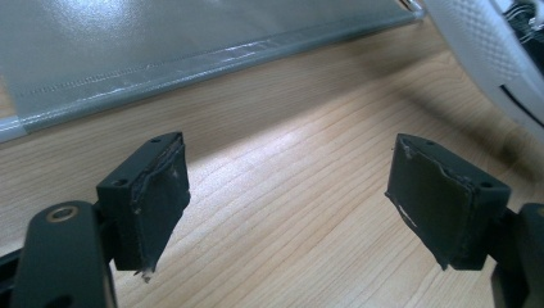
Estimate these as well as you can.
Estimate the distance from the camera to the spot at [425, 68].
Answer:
325 mm
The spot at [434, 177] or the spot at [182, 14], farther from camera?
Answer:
the spot at [182, 14]
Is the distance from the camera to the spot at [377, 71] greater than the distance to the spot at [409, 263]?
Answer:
yes
